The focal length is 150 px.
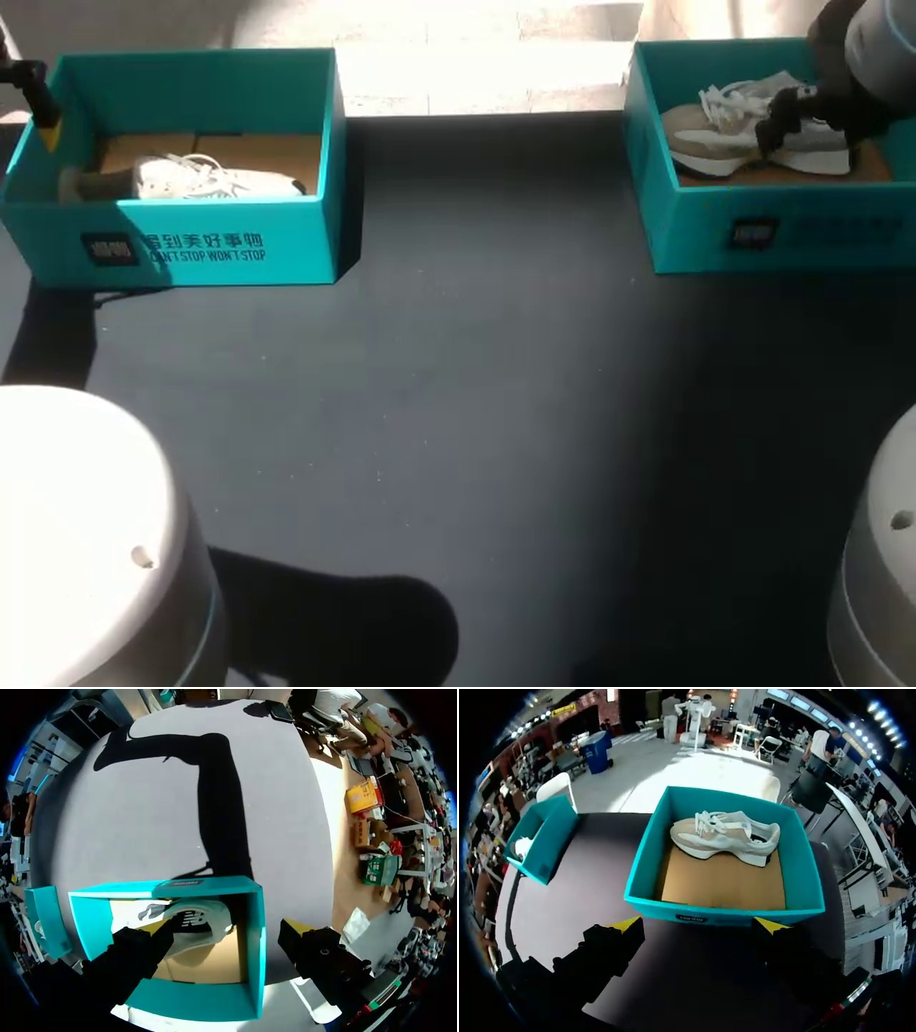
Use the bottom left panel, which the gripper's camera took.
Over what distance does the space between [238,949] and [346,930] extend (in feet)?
5.015

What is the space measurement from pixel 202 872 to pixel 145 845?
151 millimetres

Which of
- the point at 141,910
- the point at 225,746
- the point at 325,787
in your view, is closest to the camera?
the point at 141,910

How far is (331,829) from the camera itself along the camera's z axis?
1066 mm

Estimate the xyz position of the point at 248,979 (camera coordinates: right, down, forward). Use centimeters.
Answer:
(5.5, 29.5, 30.2)

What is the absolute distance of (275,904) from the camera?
1.045 ft

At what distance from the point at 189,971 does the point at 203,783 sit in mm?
465

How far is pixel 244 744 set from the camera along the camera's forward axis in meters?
0.310

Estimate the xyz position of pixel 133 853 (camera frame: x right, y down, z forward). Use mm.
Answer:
(-224, -27, 313)

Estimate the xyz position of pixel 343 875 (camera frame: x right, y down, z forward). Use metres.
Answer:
(1.073, 0.101, 1.087)

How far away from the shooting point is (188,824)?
1.028ft

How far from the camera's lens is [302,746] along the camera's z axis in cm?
31.1

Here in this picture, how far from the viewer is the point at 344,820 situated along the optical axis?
106.6cm

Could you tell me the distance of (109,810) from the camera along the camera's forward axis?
1.015ft

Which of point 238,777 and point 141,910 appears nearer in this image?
point 141,910

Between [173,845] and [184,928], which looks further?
[173,845]

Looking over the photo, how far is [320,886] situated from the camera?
319mm

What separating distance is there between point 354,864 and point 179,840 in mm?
1549

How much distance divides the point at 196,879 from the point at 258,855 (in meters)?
0.139

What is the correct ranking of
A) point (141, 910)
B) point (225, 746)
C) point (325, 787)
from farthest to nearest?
point (325, 787)
point (225, 746)
point (141, 910)

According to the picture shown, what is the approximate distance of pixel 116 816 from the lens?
1.018ft

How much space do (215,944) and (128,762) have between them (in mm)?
564

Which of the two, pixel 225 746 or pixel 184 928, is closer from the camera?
pixel 184 928
